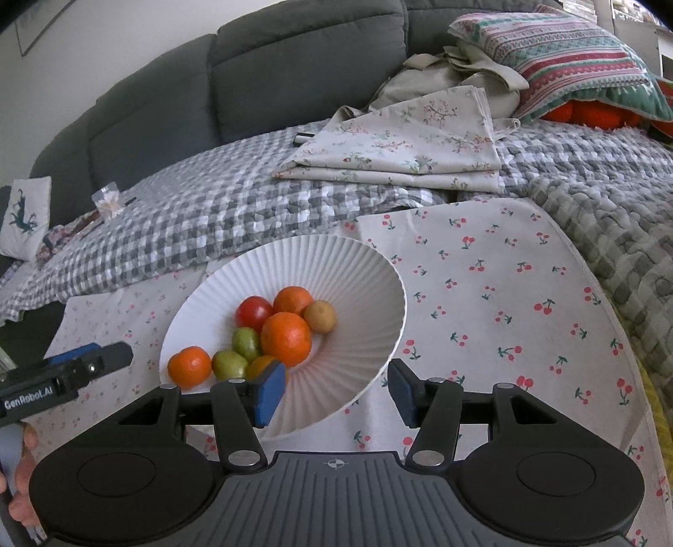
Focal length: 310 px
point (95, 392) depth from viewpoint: 28 cm
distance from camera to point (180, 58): 70 cm
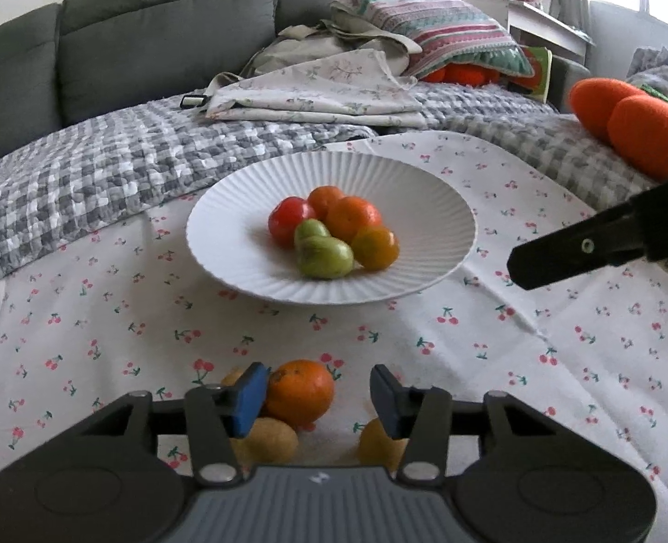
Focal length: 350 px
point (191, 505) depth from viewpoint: 5 cm
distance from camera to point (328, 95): 49 cm
